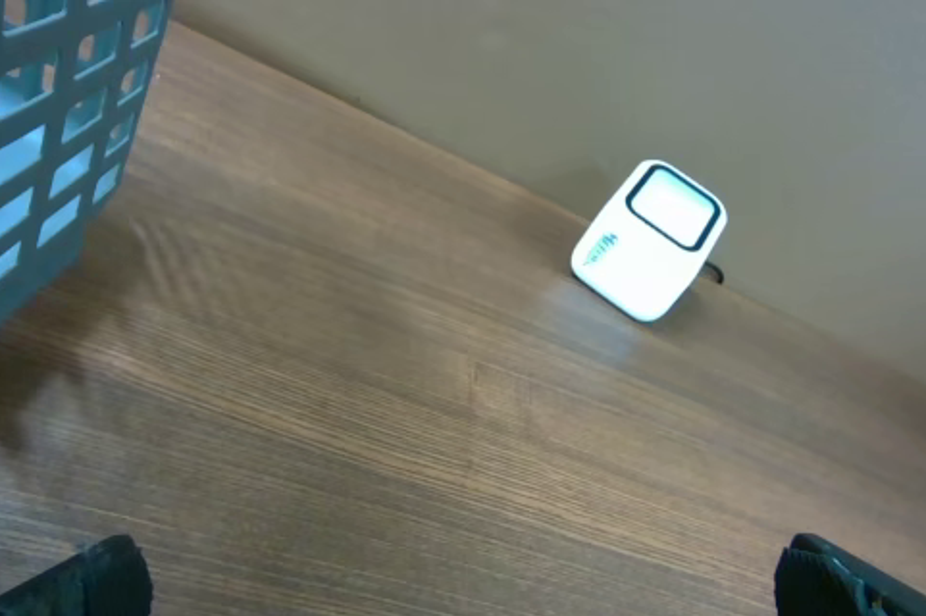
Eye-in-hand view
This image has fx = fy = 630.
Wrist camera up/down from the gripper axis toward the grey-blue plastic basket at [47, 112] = up
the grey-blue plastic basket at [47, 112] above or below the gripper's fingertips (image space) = above
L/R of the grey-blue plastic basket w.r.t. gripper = left
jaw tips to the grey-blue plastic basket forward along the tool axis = 5 inches
